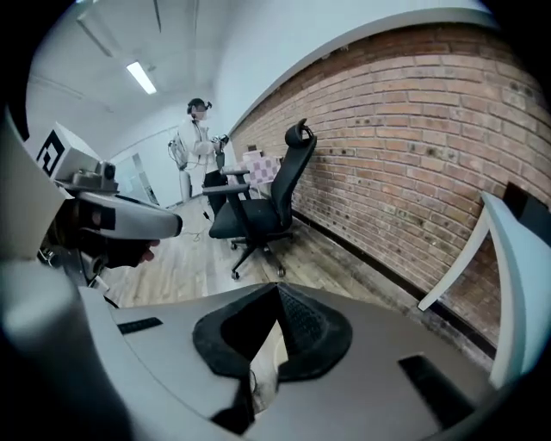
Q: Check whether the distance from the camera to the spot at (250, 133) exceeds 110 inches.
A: No.
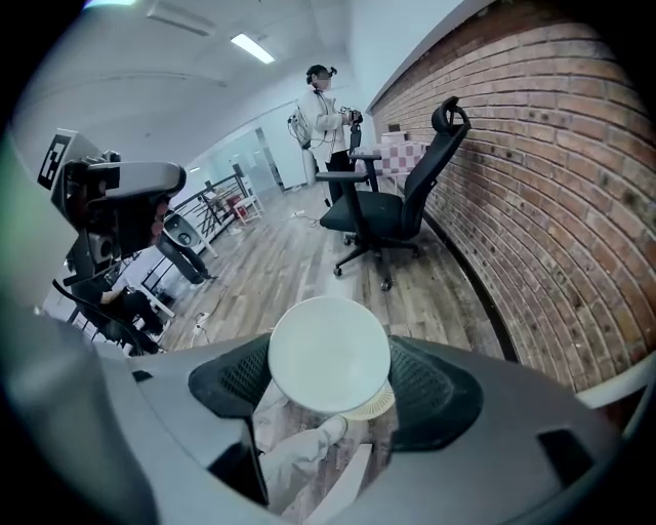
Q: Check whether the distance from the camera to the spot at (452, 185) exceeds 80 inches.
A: No.
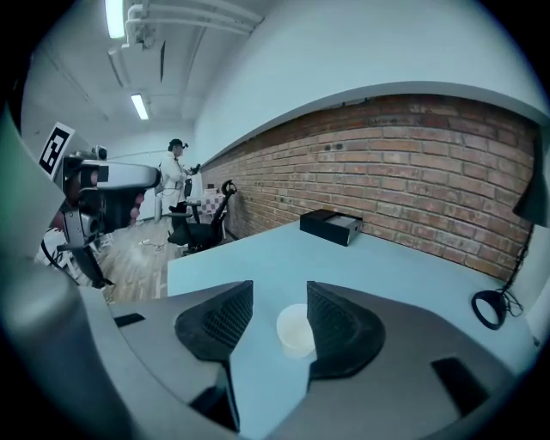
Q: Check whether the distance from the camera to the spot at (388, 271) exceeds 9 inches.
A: Yes.
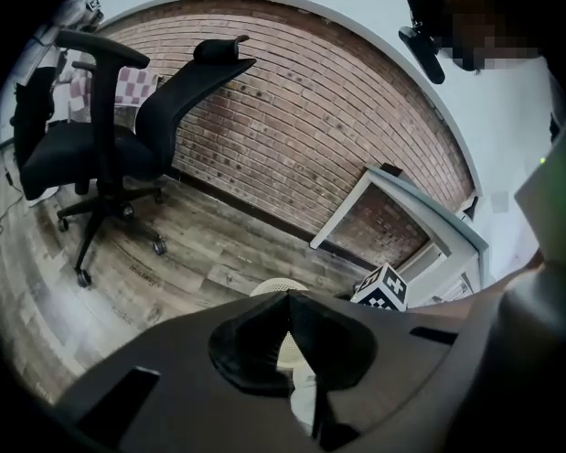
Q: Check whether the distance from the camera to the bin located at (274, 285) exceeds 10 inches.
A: Yes.
